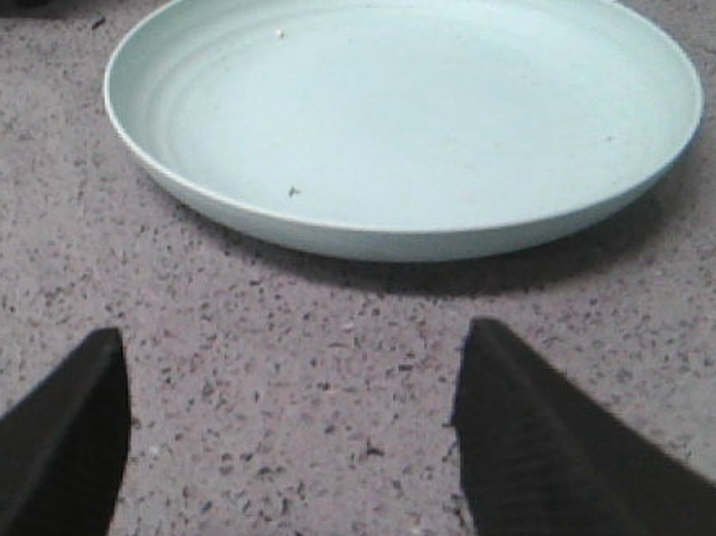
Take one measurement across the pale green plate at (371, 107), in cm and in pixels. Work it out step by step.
Physical span ≈ 18.6 cm
Edge pixels: (108, 109), (700, 109)
Span in pixels = 700 − 108 = 592 px
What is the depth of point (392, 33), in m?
0.353
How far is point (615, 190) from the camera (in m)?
0.213
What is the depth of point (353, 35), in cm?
35.2
